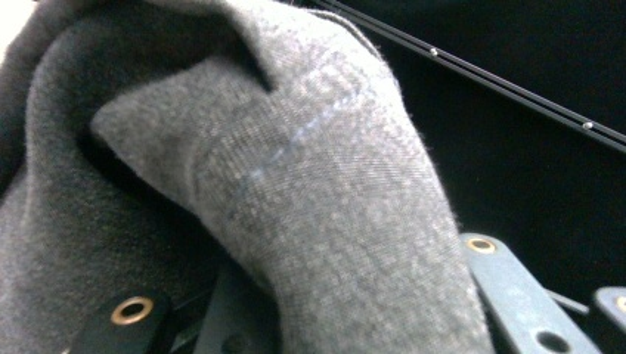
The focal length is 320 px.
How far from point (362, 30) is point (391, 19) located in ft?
0.390

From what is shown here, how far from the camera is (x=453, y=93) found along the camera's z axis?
3.577ft

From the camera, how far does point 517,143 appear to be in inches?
40.00

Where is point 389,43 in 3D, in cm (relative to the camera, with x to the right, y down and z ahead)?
(27.9, -49.5, 117.9)

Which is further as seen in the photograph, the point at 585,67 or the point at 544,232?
the point at 544,232

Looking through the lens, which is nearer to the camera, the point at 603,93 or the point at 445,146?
the point at 603,93

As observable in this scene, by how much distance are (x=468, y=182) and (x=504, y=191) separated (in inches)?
4.39

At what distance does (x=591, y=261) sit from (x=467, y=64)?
2.375 ft

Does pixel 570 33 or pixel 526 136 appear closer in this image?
pixel 570 33

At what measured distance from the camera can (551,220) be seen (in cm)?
100.6

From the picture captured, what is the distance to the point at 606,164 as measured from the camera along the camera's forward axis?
910 mm

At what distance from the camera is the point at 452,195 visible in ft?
3.775

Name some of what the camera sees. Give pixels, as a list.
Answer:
- cloth (310, 207)

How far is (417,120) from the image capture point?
118.3 centimetres

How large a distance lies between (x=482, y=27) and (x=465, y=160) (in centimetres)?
42.6

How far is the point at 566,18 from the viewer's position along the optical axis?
2.882ft

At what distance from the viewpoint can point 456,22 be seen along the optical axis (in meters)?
1.035

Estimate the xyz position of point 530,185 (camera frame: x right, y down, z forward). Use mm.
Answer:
(696, 25, 1019)
